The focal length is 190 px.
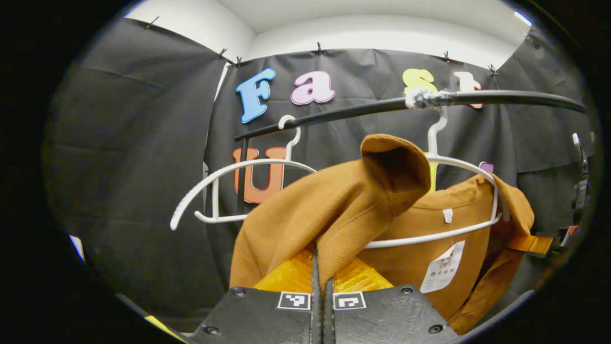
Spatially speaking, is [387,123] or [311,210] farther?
[387,123]

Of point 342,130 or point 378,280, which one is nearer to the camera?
point 378,280

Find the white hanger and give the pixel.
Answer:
[494,197]

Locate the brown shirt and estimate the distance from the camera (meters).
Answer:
(325, 206), 0.119 meters

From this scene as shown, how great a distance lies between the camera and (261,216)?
5.81 inches

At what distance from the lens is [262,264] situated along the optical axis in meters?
0.124

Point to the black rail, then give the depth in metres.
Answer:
(358,109), 0.200 metres

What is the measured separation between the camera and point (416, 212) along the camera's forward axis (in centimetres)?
16.2

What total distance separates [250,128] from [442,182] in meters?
0.909

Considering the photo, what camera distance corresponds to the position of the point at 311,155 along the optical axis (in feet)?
2.471

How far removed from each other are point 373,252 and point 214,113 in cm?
102.0

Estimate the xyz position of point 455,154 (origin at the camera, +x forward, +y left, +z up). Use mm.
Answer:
(554, -612, 78)

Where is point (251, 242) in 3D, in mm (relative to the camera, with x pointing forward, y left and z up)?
(137, 46, -67)

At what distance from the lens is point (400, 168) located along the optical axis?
133 millimetres

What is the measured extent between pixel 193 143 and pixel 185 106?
221mm

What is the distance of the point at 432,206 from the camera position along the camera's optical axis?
16.5 centimetres

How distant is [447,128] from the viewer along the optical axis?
57.6cm

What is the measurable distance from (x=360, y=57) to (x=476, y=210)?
939 millimetres

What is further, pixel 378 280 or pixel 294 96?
pixel 294 96

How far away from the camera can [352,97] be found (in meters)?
0.727
